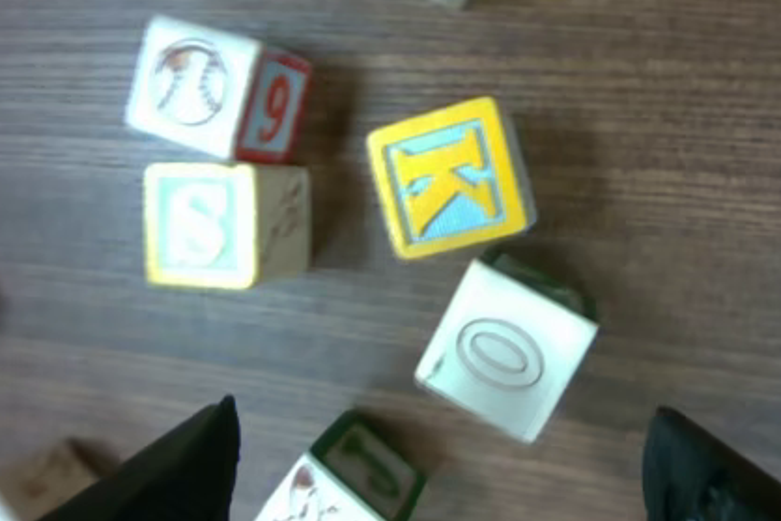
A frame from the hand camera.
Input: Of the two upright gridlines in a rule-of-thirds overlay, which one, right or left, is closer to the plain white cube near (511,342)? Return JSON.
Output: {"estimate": "right"}
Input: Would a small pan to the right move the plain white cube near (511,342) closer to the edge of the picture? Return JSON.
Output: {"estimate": "no"}
